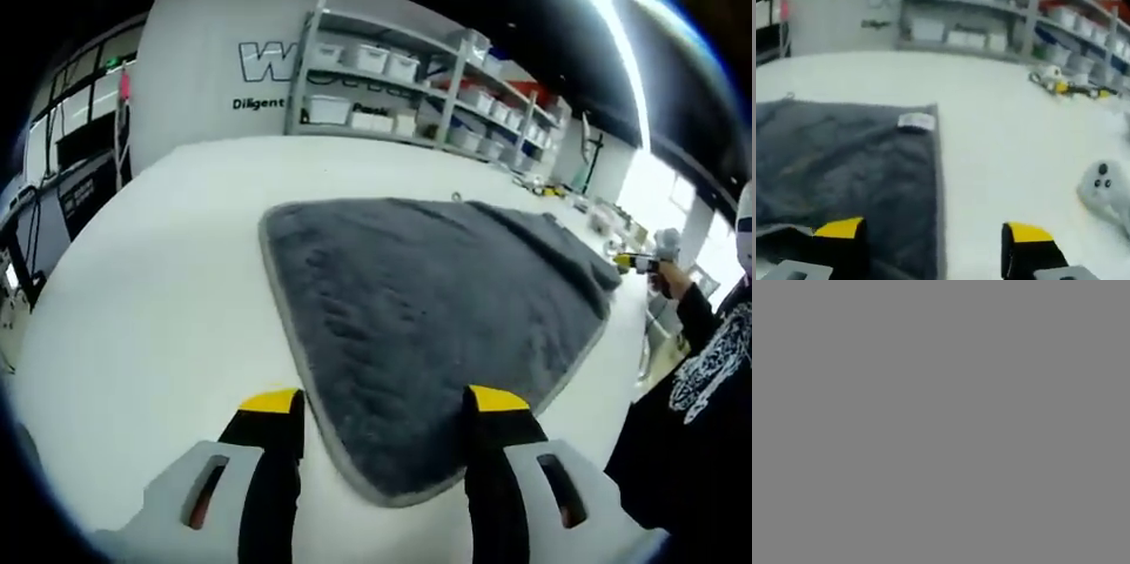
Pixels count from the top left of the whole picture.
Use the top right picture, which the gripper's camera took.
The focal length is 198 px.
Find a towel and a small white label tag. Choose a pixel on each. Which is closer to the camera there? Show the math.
Towel: at (804, 170), depth: about 19.0 cm
Small white label tag: at (916, 120), depth: about 28.2 cm
Depths: 19.0 < 28.2
Closer to the camera: towel
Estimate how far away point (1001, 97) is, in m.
0.450
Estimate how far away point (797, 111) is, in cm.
31.3
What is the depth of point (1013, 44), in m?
2.371
